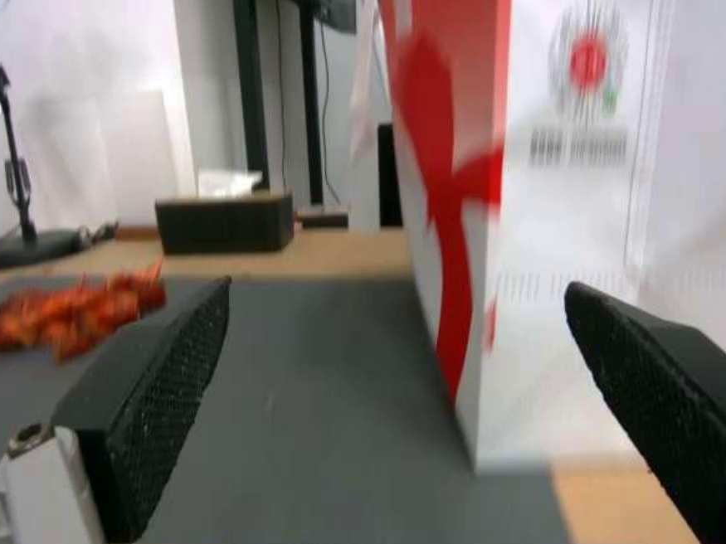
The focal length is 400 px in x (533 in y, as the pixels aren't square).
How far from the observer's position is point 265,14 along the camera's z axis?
1021 millimetres

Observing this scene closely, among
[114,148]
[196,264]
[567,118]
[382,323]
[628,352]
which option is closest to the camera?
[628,352]

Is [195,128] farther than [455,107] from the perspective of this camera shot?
Yes

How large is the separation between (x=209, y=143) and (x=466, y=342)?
0.82m

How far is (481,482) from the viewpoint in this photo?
0.26 meters

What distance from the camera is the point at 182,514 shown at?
0.821 ft

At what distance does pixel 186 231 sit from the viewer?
722mm

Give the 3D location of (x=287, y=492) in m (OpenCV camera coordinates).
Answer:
(-0.049, 0.108, 0.262)

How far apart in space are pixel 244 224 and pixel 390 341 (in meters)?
0.39

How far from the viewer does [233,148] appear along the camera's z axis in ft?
3.36

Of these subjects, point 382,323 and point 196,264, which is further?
point 196,264

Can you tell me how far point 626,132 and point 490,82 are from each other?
3.18 inches

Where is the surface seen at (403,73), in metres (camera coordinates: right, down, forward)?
(0.032, -0.119, 0.320)

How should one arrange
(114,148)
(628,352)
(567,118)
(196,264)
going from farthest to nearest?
(114,148) > (196,264) > (567,118) > (628,352)

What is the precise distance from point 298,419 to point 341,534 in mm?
102

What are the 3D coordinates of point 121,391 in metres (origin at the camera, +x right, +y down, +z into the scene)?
(-0.044, 0.017, 0.073)

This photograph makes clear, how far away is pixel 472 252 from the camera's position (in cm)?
25.3

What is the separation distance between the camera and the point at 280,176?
1169mm

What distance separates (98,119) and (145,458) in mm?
1000

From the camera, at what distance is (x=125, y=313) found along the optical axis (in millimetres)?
477

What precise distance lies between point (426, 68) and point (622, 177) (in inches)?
5.35

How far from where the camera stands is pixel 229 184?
2.448 ft
